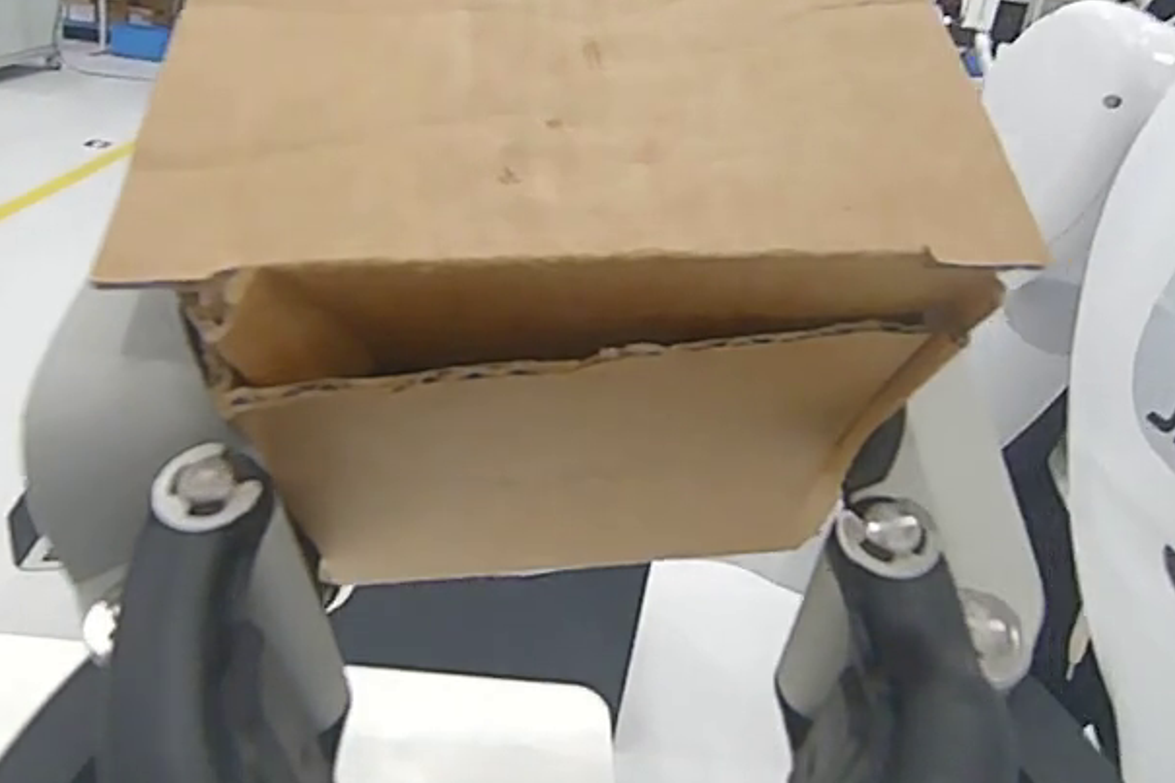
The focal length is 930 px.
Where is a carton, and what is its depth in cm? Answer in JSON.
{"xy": [550, 84], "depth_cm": 9.7}
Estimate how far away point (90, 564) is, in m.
0.091
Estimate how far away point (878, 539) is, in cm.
9.2
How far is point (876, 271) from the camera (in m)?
0.087
